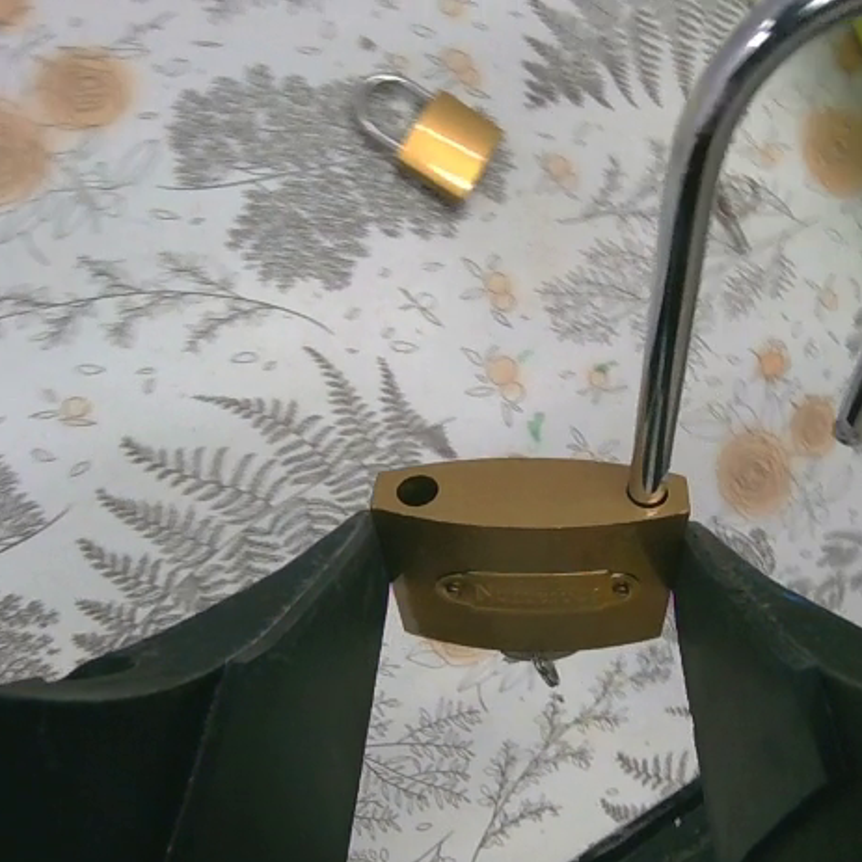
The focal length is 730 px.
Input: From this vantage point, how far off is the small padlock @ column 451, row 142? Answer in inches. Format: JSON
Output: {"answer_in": 11.4}
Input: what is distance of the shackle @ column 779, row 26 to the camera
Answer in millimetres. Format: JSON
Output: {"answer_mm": 80}
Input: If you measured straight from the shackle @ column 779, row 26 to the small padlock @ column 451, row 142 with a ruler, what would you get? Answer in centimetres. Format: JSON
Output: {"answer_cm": 23.0}
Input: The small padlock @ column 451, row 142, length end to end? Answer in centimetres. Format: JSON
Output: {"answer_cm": 6.1}
